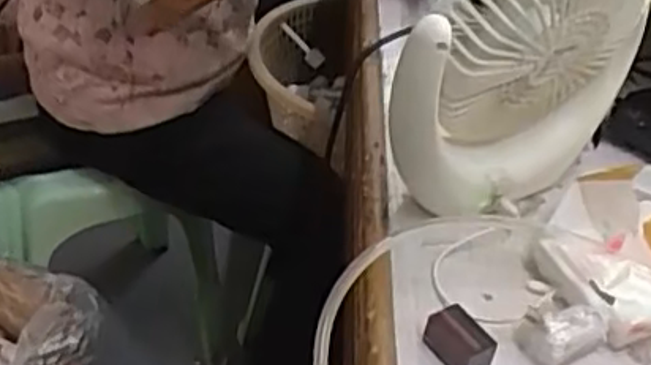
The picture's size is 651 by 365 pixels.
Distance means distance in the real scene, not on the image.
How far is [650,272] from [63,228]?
2.459 ft

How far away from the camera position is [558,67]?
1.977 ft

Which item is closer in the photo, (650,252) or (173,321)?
(650,252)

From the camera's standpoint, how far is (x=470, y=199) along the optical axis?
2.100ft

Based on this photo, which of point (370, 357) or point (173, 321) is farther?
point (173, 321)

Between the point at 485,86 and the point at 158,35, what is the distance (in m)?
0.477

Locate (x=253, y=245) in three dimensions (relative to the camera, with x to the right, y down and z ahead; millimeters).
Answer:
(-111, 98, 1370)

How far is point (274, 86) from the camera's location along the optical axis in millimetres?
1052

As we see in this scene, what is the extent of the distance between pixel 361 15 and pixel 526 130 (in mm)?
298

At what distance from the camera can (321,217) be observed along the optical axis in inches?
38.05

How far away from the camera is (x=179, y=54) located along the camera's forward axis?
3.157ft

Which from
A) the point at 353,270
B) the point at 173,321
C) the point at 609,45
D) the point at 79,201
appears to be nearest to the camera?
the point at 353,270

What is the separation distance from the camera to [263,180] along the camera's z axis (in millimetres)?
989

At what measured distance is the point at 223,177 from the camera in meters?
0.997

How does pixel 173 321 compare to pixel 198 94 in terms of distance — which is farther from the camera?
pixel 173 321

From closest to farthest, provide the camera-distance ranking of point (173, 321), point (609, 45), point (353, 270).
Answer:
point (353, 270) → point (609, 45) → point (173, 321)

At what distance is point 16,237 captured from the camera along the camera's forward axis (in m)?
1.112

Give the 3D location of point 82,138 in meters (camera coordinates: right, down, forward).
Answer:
(-0.279, -0.051, 1.012)

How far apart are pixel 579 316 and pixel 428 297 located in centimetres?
9.4

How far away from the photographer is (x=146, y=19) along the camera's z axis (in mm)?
924

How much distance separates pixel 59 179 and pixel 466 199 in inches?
23.76

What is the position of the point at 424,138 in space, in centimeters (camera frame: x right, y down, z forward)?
(6.6, -3.0, 60.3)

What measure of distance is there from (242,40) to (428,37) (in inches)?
20.90
